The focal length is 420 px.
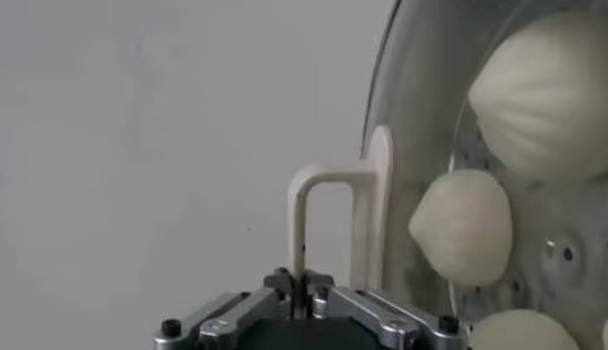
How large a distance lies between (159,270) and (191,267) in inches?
1.69

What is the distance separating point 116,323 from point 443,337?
0.53 meters

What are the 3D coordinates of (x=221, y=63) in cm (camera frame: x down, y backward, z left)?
(-13.7, -50.7, 10.1)

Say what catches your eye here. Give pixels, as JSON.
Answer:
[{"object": "round glass lid", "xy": [398, 96]}]

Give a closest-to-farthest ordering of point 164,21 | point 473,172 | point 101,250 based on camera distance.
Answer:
point 473,172
point 164,21
point 101,250

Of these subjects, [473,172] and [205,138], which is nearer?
[473,172]

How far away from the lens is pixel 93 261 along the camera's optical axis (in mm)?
537

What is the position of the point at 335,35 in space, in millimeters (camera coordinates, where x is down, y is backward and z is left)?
(-169, -513, -37)

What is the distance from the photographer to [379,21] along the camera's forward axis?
51.3 centimetres

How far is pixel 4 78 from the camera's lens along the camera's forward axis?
492 mm

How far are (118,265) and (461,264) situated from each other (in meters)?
0.44

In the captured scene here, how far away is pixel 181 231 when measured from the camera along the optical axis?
1.764ft

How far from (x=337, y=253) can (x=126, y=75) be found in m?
0.35

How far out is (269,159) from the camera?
20.92 inches

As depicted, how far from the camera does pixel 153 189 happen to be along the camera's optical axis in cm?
52.6

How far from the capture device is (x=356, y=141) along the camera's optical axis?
0.54 m

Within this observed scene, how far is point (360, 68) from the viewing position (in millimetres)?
521

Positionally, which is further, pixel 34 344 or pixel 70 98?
pixel 34 344
